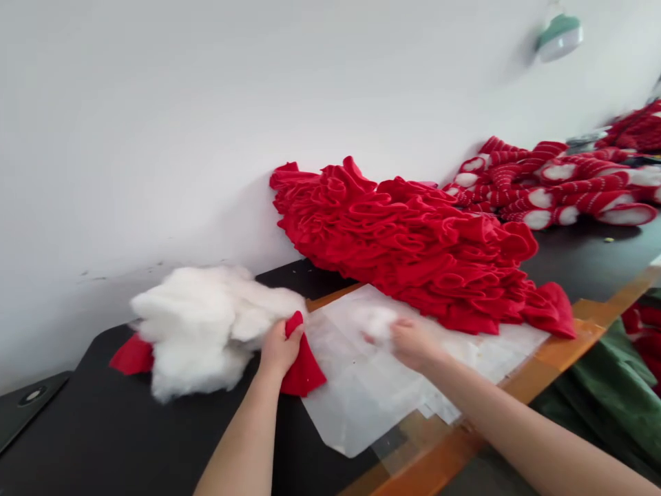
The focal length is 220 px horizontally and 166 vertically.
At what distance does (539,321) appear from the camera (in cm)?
37.6

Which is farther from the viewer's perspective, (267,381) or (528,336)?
(528,336)

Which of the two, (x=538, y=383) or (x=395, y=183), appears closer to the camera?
(x=538, y=383)

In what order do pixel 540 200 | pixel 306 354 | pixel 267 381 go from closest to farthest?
1. pixel 267 381
2. pixel 306 354
3. pixel 540 200

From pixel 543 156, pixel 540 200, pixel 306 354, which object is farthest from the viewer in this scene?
pixel 543 156

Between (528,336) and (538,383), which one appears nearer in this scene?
(538,383)

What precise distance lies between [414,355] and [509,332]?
20.2 cm

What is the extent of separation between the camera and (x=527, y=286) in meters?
0.388

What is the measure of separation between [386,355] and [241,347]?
10.19 inches

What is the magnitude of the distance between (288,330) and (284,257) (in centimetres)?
33.8

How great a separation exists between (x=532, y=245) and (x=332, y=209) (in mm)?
345

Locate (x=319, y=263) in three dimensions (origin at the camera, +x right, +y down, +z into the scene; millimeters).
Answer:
(-35, 60, 628)

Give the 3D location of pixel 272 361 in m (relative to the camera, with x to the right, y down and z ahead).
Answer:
(-0.086, 0.220, 0.309)

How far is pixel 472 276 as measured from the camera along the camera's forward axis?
1.222 ft

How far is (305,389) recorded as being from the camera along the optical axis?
318 millimetres

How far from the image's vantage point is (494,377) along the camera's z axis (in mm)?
317

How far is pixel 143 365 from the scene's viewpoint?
34.2cm

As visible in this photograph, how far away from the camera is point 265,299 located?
406 mm

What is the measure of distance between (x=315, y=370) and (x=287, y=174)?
0.542 meters

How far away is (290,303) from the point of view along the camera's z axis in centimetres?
42.9

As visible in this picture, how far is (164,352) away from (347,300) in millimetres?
351

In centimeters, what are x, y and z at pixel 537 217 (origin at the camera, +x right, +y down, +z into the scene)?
(58.2, -11.4, 67.7)

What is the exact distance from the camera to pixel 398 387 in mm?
313
